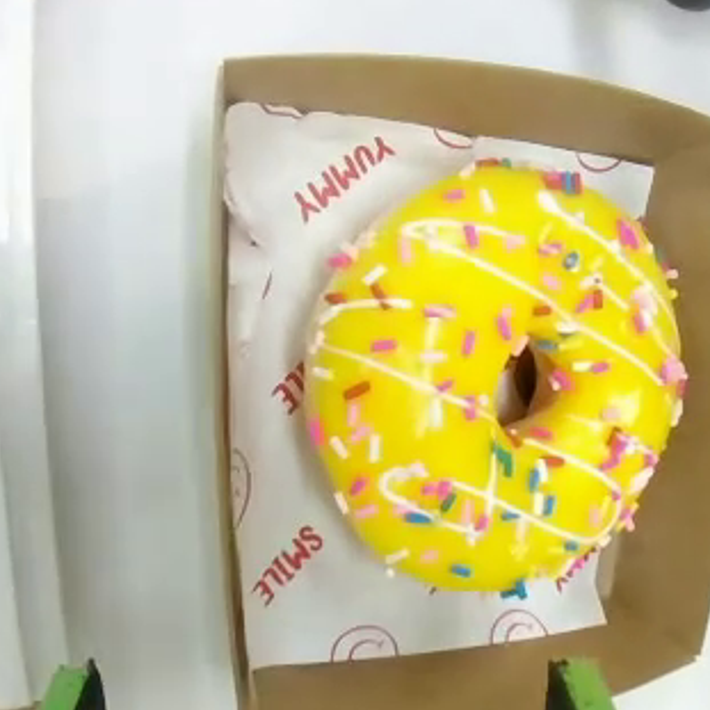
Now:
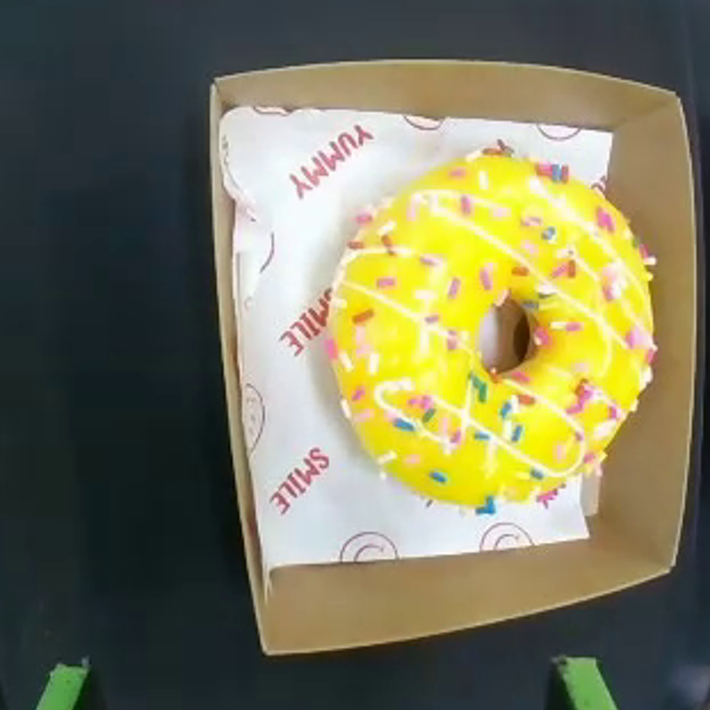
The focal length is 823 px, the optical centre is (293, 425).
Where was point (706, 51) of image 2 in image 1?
out of view
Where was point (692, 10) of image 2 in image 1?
out of view
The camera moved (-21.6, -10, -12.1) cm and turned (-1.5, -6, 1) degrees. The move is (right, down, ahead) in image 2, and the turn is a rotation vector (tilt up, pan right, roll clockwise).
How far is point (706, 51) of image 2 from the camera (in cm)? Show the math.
In image 1: out of view, so can't triangulate
Depth by eye ~ 23.0 cm
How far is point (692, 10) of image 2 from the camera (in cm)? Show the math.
In image 1: out of view, so can't triangulate
Depth by eye ~ 22.8 cm
